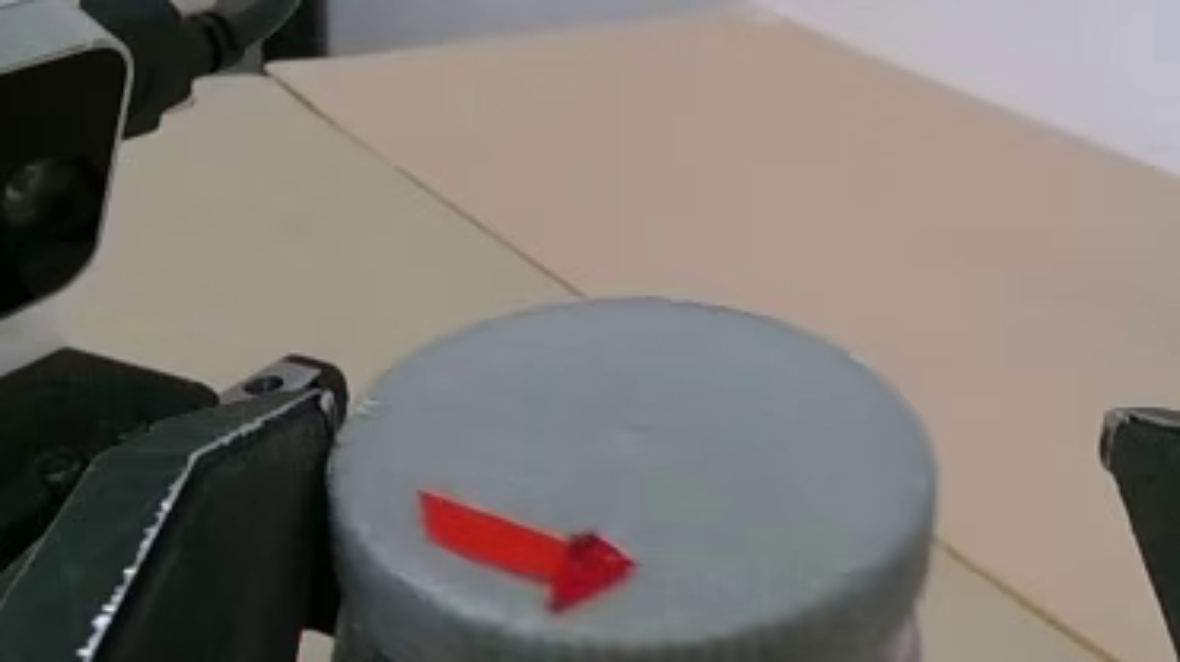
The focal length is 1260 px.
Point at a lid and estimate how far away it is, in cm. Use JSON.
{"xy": [631, 498], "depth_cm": 9.6}
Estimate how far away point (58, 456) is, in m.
0.153
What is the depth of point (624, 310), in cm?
12.0
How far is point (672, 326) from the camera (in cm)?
11.8
